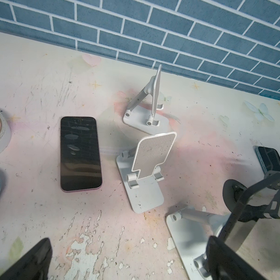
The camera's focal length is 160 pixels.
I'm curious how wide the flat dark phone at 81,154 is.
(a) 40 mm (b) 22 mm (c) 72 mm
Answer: c
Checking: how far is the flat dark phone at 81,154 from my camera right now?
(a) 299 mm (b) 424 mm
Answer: a
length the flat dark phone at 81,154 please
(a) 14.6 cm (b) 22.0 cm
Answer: a
